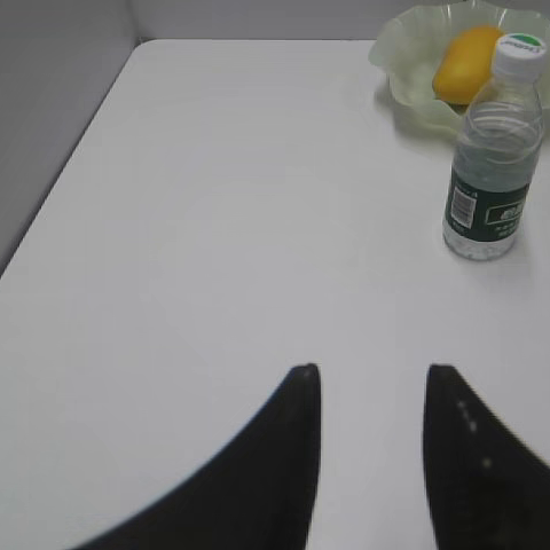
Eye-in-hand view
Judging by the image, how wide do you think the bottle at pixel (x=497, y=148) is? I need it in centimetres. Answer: The real width of the bottle at pixel (x=497, y=148) is roughly 5.5 centimetres.
